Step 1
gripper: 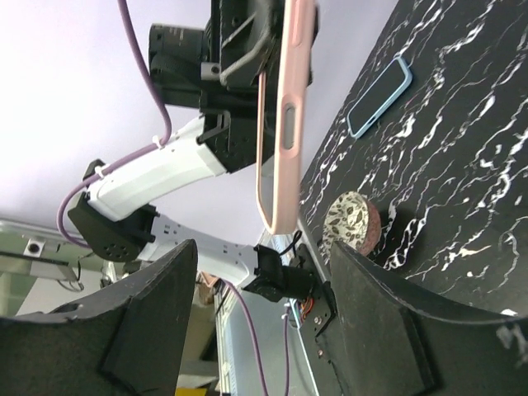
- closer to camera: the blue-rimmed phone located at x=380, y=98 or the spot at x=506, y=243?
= spot at x=506, y=243
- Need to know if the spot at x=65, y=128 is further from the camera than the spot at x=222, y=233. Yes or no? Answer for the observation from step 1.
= no
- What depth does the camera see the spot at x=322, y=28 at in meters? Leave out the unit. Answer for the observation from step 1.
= 0.671
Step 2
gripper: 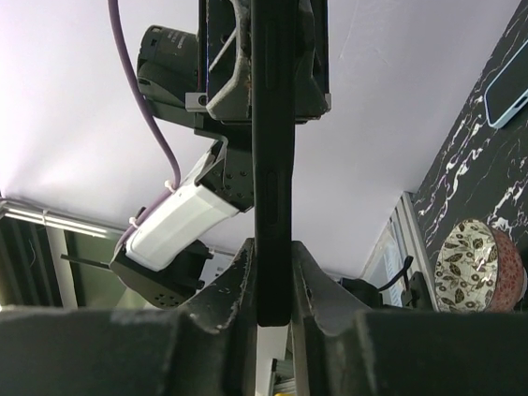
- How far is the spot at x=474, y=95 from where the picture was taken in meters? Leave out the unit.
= 0.554
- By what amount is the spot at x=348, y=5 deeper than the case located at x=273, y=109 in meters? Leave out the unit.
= 0.454
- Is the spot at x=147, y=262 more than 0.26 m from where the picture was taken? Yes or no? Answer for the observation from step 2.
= yes
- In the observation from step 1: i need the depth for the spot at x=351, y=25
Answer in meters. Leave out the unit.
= 0.676
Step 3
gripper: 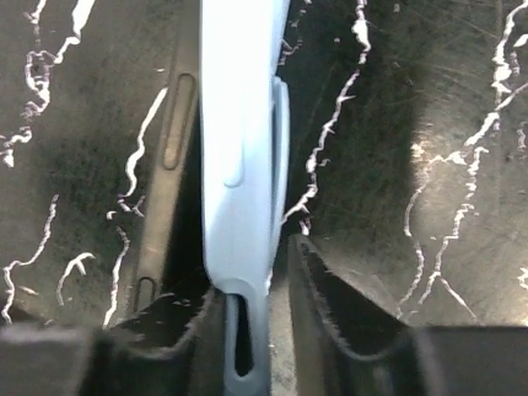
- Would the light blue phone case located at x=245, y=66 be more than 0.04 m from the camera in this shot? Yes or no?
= yes
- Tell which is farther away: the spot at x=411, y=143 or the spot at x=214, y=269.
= spot at x=411, y=143
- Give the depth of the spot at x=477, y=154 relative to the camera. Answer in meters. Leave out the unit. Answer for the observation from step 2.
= 0.510
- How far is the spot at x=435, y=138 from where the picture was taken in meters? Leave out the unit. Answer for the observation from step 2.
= 0.654
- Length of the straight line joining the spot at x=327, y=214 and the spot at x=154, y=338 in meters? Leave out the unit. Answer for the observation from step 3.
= 0.098
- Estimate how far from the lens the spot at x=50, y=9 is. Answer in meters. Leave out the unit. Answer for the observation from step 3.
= 0.163
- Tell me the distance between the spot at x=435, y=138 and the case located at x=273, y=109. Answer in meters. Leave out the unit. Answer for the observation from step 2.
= 0.632
